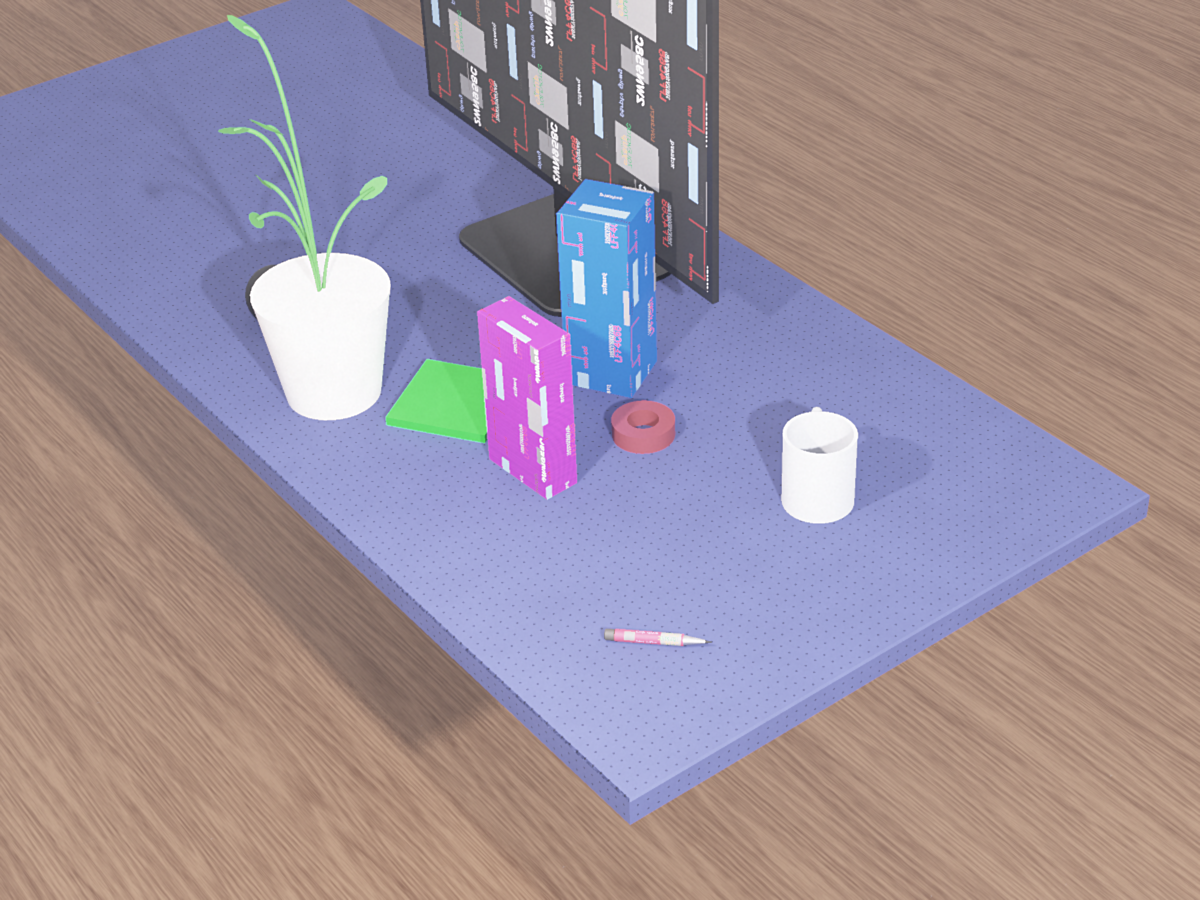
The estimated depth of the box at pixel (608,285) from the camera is 2.09 m.
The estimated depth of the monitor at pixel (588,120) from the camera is 2.22 m.
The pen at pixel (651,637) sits 1.86 m from the camera.
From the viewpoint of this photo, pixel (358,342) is 2.09 m away.
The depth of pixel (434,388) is 2.17 m.
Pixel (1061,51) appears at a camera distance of 4.34 m.
